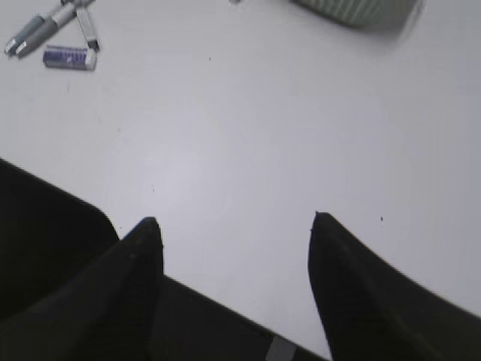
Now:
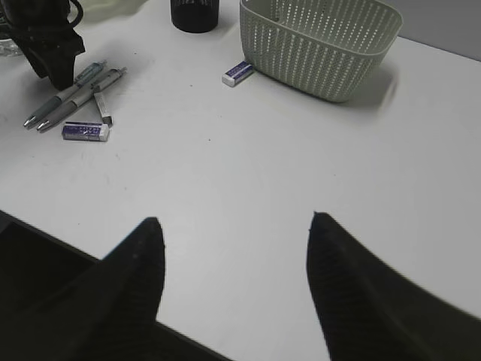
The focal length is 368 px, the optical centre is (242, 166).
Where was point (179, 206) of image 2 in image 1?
[178, 147]
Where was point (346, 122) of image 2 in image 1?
[364, 50]
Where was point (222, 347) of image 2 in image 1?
[223, 293]
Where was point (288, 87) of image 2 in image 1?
[300, 6]
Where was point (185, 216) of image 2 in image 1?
[184, 159]
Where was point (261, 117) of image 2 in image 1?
[268, 44]
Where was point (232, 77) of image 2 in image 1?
out of view
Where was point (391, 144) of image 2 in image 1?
[411, 77]
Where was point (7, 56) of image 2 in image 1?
out of view
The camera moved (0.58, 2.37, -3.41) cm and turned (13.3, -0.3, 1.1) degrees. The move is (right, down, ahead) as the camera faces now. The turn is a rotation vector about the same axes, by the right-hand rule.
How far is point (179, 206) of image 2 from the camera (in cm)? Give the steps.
In image 1: (178, 147)
Lens distortion: small
Without the rotation = (178, 147) rotated by (-13.3, 0.3, -1.1) degrees = (179, 234)
Disparity in y = 234 - 206 = 28 px
Pixels from centre = 234 - 166 = 68 px
Depth = (focal length · move down - pixels from centre · move ahead) / disparity = (368 · 2.37 - 68 · (-3.41)) / 28 = (872.16 - (-231.88)) / 28 = 1104.04 / 28 = 39.4 cm
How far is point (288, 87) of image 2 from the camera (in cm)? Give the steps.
In image 1: (300, 6)
Lens distortion: small
Without the rotation = (300, 6) rotated by (-13.3, 0.3, -1.1) degrees = (296, 99)
Disparity in y = 99 - 87 = 12 px
Pixels from centre = 99 - 166 = -67 px
Depth = (focal length · move down - pixels from centre · move ahead) / disparity = (368 · 2.37 - (-67) · (-3.41)) / 12 = (872.16 - 228.47) / 12 = 643.69 / 12 = 53.6 cm
